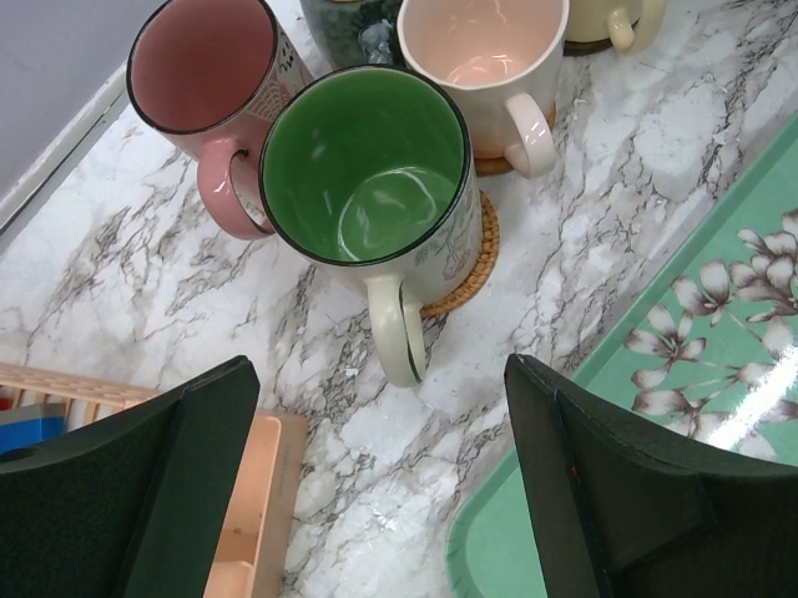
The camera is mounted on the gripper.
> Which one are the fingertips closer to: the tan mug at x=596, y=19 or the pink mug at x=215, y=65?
the pink mug
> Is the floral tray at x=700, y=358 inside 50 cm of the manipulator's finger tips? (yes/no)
yes
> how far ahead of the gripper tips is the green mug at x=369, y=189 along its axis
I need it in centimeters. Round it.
19 cm
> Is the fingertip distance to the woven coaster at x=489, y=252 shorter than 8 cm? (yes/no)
no
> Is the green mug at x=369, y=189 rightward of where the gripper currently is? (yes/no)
no
